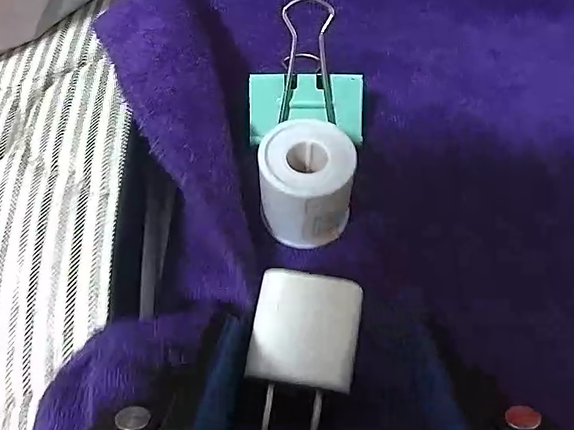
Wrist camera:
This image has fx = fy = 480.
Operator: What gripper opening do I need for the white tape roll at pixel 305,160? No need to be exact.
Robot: 26 millimeters
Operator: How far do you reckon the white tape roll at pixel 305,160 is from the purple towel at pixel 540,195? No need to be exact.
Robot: 95 millimeters
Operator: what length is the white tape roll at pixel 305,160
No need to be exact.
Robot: 40 millimeters
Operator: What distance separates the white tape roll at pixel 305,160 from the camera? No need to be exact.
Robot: 143 millimeters
